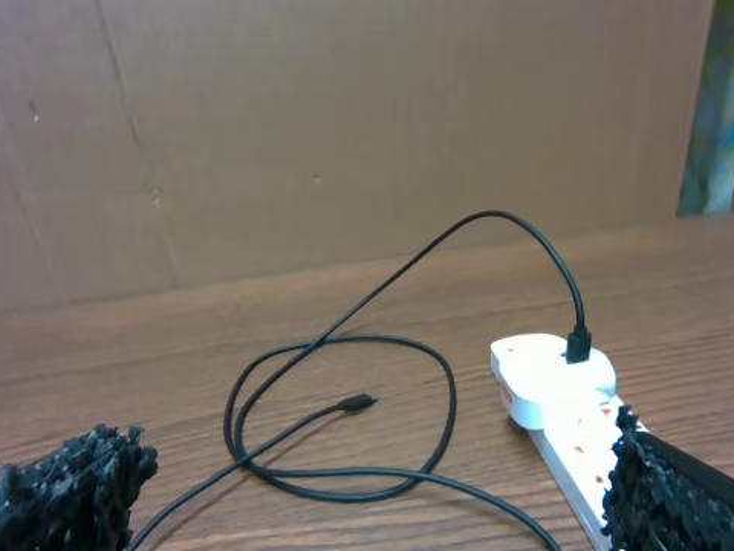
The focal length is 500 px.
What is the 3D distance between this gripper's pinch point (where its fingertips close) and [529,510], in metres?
0.236

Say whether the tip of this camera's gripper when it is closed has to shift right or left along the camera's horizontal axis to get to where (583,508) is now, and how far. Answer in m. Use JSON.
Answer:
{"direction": "right", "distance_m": 0.117}

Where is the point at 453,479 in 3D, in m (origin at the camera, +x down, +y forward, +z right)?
(0.130, 0.314, 0.055)

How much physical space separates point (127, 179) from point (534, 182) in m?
0.492

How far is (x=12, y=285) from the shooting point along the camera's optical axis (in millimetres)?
620

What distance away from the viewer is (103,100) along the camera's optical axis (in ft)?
1.790

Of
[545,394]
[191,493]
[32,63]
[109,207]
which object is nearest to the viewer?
[545,394]

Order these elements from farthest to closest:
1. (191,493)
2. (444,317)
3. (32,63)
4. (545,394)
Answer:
(32,63) > (444,317) > (191,493) > (545,394)

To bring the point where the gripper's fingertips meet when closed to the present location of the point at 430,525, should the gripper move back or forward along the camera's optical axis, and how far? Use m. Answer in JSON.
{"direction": "forward", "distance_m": 0.192}

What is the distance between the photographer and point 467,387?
391 millimetres

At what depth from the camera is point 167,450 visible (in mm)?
370

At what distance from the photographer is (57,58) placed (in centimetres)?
52.6

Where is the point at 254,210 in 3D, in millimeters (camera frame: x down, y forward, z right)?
(-79, 607, -136)

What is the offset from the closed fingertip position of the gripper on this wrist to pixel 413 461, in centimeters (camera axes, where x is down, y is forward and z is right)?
(9.0, 23.6, 2.9)

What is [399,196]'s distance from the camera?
61.4cm

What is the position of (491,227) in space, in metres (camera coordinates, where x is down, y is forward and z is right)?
(-0.062, 0.635, 0.161)

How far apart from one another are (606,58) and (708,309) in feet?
1.017

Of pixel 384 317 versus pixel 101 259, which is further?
pixel 101 259

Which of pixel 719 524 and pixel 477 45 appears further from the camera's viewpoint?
pixel 477 45

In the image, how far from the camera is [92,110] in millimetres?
549

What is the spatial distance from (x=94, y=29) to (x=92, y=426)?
399 millimetres

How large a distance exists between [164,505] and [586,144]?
0.583 m

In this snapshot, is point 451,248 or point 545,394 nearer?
point 545,394

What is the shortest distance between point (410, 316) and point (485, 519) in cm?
23.8

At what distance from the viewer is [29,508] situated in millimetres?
68

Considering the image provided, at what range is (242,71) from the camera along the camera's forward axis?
544mm

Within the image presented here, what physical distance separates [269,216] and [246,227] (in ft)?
0.104
